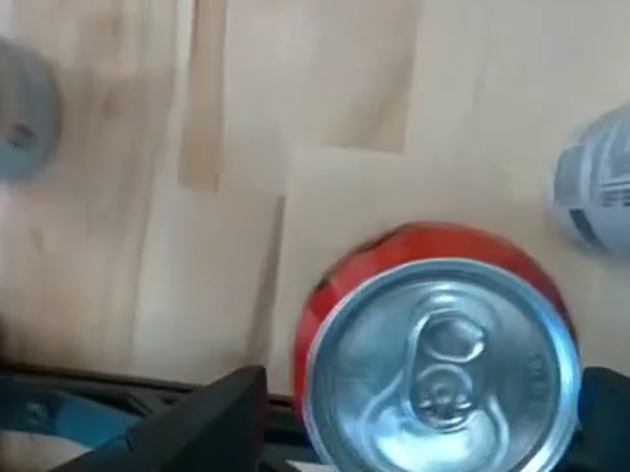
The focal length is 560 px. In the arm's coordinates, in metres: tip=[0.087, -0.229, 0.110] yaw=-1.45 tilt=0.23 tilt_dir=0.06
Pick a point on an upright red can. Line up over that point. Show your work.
Upright red can: at (438, 387)
Where the gripper would land: (425, 380)
Error right in the picture ~ 0.002 m
Error up in the picture ~ -0.001 m
Picture right, in the arm's axes = (cos(yaw), sin(yaw)) = (cos(-1.45), sin(-1.45)) = (0.121, -0.993)
Picture up, in the arm's axes = (-sin(yaw), cos(yaw)) = (0.993, 0.121)
Move = error right * picture right + error up * picture up = 0.002 * (0.121, -0.993) + (-0.001) * (0.993, 0.121) = (-0.001, -0.002) m
Goal = tip + move = (0.087, -0.229) + (-0.001, -0.002) = (0.086, -0.231) m
Length of the move = sqrt((-0.001)**2 + (-0.002)**2) = 0.002 m
Already lined up (within 0.02 m)? 0.002 < 0.02, so yes
